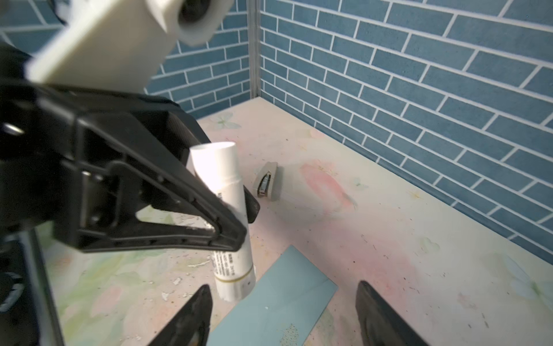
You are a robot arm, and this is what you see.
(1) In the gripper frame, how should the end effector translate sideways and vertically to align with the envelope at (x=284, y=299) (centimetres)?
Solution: right: 0.8, down: 23.1
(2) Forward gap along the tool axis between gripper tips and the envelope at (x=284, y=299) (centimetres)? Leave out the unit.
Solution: 15.1
